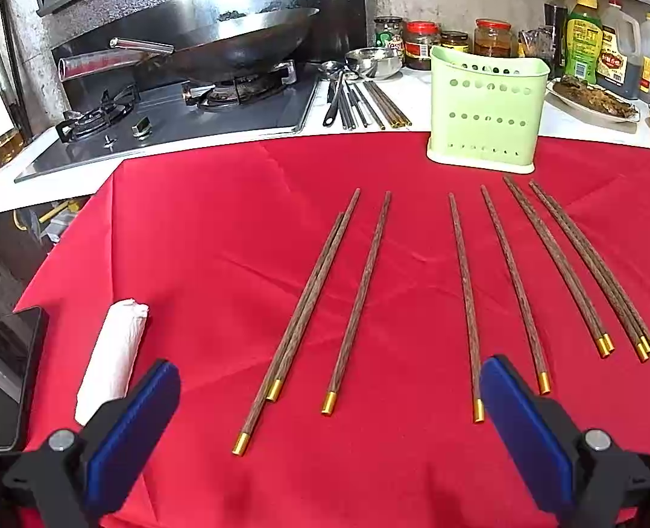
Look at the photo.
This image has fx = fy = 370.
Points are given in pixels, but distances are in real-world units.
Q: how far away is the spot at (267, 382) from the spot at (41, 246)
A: Just about 41 inches.
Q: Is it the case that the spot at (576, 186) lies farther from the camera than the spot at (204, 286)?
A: Yes.
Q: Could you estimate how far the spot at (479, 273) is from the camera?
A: Around 12 inches.
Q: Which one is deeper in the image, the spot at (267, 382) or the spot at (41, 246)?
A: It would be the spot at (41, 246).
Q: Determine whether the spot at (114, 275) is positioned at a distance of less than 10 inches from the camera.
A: No.
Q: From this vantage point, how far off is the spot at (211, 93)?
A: Approximately 26 inches.
